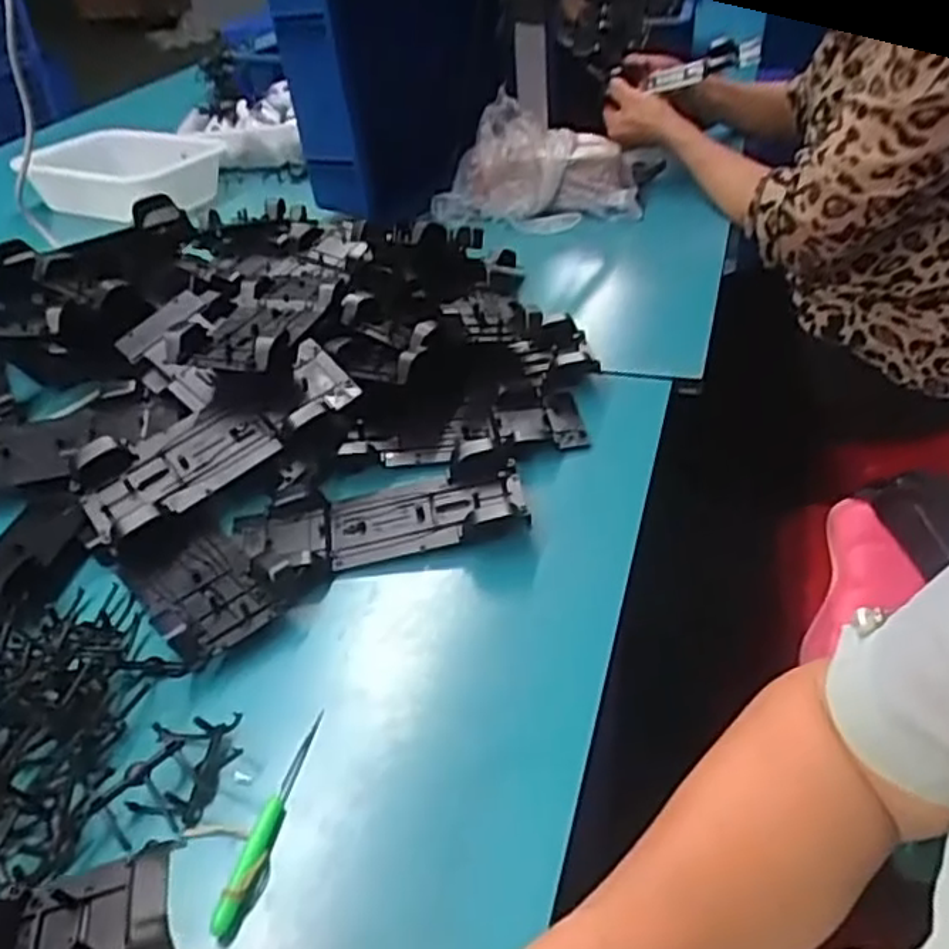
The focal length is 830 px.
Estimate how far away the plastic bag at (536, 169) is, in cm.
98.1
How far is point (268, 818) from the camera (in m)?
0.39
